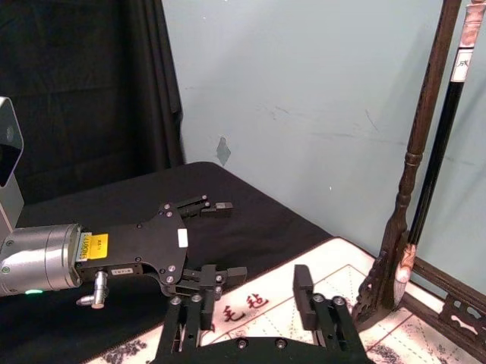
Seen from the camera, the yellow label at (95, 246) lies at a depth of 26.8 cm.
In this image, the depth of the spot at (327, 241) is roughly 46.9 cm.
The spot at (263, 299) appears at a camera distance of 37.5 cm.
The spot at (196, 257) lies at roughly 45.2 cm from the camera.
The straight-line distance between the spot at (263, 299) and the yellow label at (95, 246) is 21.2 cm.
